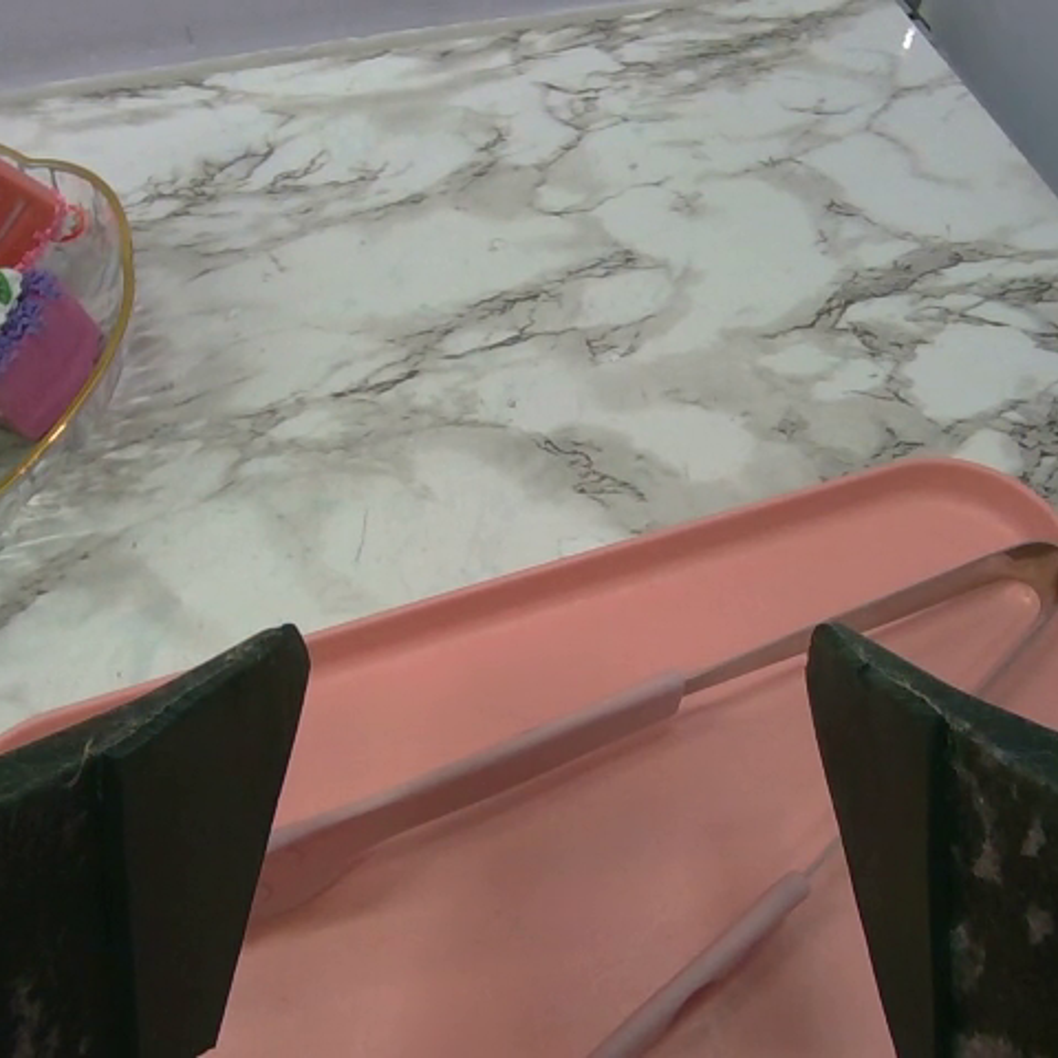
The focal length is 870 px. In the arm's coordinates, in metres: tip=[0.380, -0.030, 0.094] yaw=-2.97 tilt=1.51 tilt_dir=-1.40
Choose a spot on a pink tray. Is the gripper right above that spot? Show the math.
Pink tray: pixel (512, 926)
Spot straight below the gripper: (576, 804)
Error right in the image ≈ -0.015 m
Error up in the image ≈ -0.028 m
Image right, in the arm's axes = (cos(yaw), sin(yaw)) = (cos(-2.97), sin(-2.97)) = (-0.985, -0.171)
Image up, in the arm's axes = (-sin(yaw), cos(yaw)) = (0.171, -0.985)
Move = error right · image right + error up · image up = -0.015 · (-0.985, -0.171) + (-0.028) · (0.171, -0.985) = (0.010, 0.030) m
New position = tip + move = (0.380, -0.030) + (0.010, 0.030) = (0.390, 0.000) m
Length of the move = √(0.010² + 0.030²) = 0.032 m
Lined up (within 0.02 m)? 0.032 ≥ 0.02, so no
